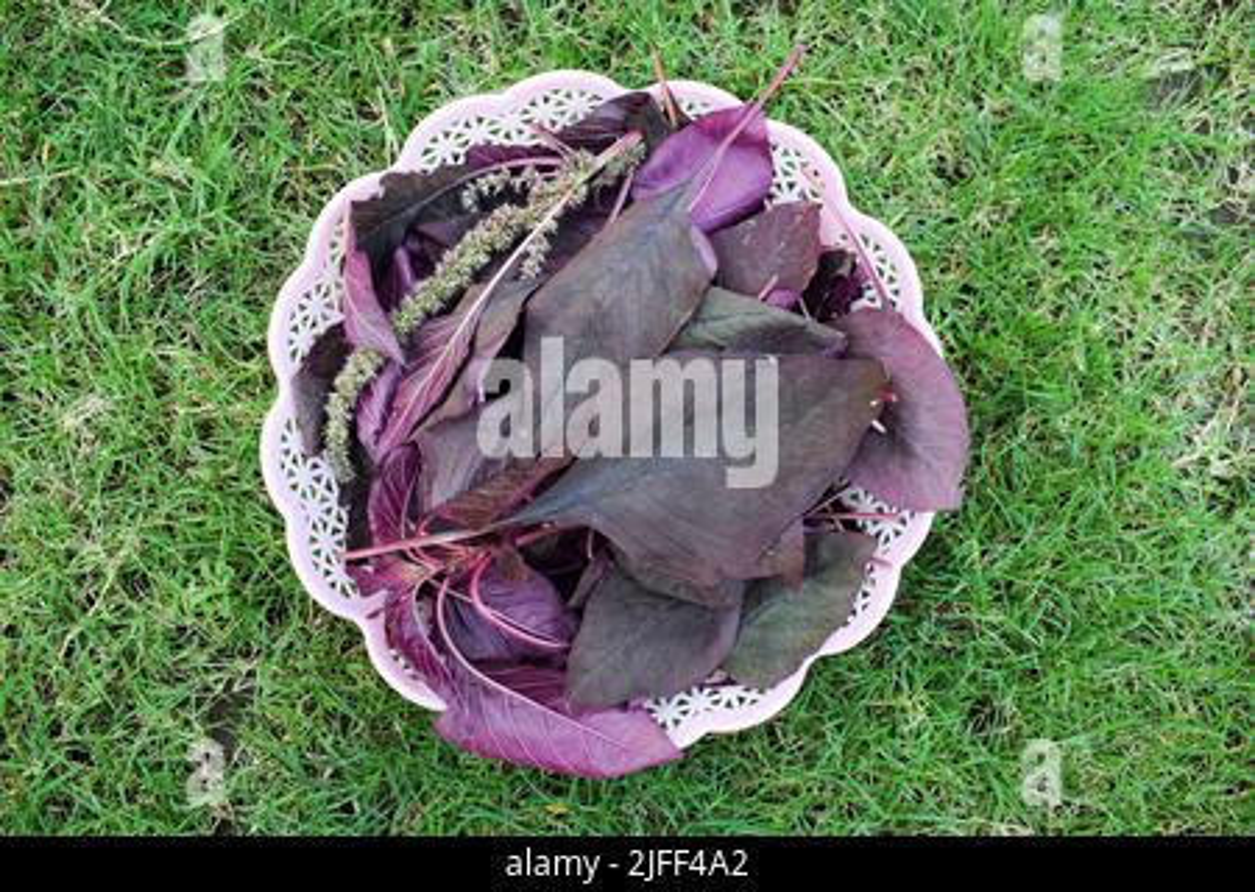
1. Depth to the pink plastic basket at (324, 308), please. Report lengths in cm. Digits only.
85.5
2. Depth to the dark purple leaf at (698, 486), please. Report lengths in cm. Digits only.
76.6
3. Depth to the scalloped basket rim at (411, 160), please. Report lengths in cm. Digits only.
85.2
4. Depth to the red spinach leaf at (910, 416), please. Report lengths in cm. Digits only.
80.4
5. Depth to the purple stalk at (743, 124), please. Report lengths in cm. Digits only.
81.3
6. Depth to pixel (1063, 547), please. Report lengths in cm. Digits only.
92.3
